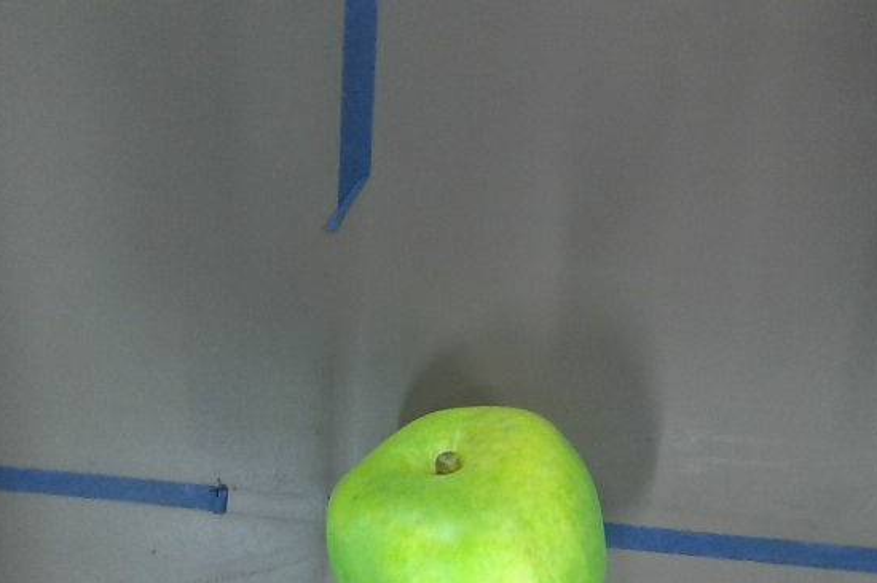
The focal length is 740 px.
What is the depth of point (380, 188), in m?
0.233
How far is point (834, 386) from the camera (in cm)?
24.4
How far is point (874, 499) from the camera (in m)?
0.255
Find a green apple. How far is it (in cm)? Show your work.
Position in the image: (467, 556)
Edges: (331, 570), (602, 525)
Apparent size = sqrt((602 - 331)^2 + (570 - 525)^2) = 275 px
Actual size ≈ 8.0 cm
Depth = focal length * actual size / apparent size = 740 * 8.0 / 275 = 21.5 cm
